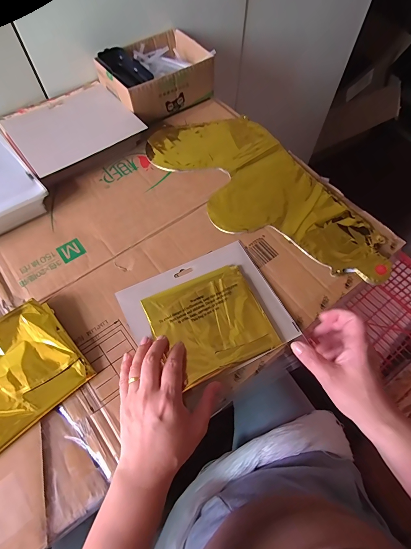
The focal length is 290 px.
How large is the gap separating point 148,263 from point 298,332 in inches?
9.00

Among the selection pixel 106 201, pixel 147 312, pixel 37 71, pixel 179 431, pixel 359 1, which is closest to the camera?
pixel 179 431

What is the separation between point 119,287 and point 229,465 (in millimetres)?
341

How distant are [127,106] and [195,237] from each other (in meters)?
0.29

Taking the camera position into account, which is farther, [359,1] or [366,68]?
[366,68]

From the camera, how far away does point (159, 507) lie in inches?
10.44

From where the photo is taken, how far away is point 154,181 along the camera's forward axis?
0.51 meters

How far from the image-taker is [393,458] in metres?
0.30

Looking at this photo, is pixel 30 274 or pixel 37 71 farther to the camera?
pixel 37 71

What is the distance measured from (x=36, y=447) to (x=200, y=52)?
0.70 metres

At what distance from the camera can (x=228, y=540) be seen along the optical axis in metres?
0.33

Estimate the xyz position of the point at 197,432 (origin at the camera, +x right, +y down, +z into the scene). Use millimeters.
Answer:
(-8, 168, 303)

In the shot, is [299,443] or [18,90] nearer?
[299,443]

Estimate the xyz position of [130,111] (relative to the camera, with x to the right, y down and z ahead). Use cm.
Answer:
(-13.4, -29.2, 54.9)

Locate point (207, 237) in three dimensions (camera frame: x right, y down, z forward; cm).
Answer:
(0.4, -5.5, 45.4)

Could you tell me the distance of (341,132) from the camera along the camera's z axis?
1542 mm

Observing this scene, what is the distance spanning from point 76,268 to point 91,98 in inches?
13.91

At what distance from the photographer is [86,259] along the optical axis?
0.43 meters

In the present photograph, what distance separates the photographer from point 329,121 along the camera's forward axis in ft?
4.87

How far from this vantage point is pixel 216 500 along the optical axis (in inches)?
16.12

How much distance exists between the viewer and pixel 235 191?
0.49 meters

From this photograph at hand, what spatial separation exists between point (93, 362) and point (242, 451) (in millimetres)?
292

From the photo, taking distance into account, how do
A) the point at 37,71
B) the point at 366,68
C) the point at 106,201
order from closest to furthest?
the point at 106,201 < the point at 37,71 < the point at 366,68
